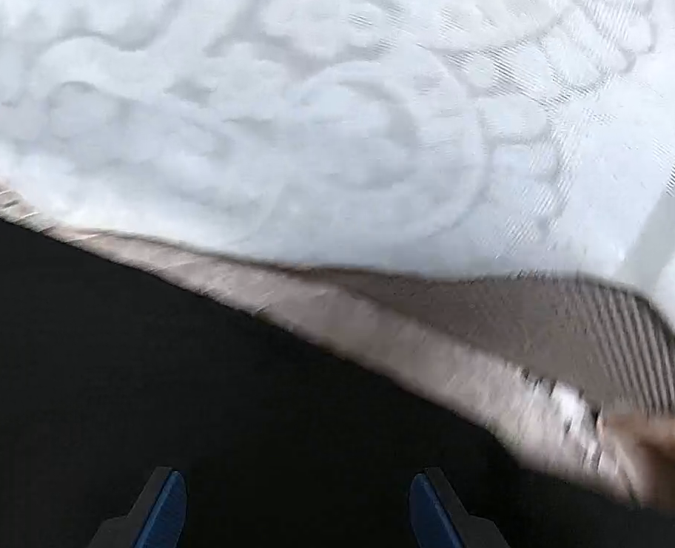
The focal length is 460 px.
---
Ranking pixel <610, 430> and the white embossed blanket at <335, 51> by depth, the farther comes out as pixel <610, 430>.
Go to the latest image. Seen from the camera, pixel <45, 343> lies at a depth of fifteen centimetres.
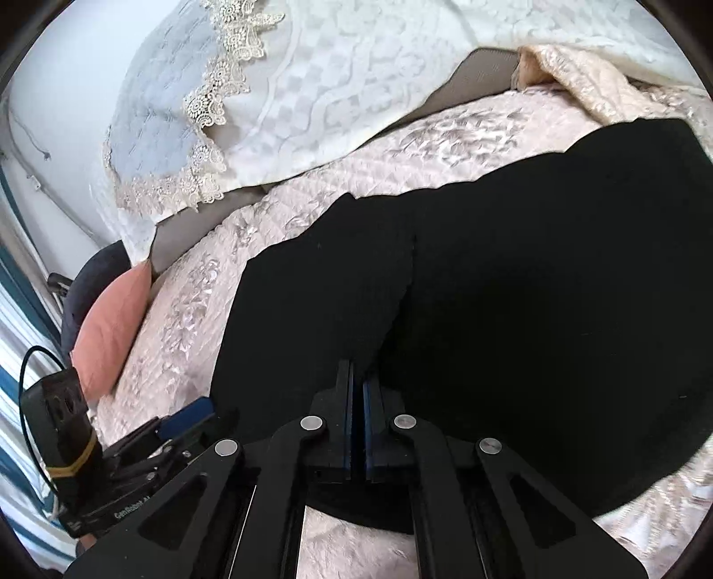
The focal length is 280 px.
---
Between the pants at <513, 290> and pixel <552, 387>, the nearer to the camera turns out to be pixel <552, 387>.
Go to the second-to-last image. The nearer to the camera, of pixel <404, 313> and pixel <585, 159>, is pixel <585, 159>.
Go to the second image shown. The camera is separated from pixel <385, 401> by nine centimetres.
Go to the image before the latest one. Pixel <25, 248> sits nineteen centimetres from the camera.
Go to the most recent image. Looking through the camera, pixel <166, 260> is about seventy centimetres away.
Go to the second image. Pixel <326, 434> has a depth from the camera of eight centimetres.
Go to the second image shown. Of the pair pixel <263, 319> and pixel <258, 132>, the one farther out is pixel <258, 132>.
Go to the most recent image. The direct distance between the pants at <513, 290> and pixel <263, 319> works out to eighteen centimetres.
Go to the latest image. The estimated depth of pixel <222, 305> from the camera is thirty-three centimetres.
